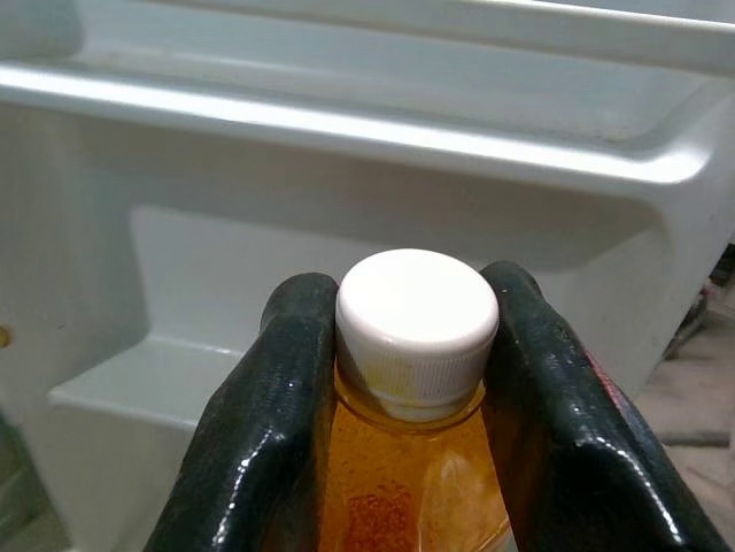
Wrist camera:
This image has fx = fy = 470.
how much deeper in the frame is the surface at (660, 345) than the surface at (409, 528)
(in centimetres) Something like 10.7 centimetres.
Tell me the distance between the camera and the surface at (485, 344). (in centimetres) Roughly 7.4 centimetres from the viewpoint.
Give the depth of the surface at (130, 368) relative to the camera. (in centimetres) 30.5 centimetres from the camera.
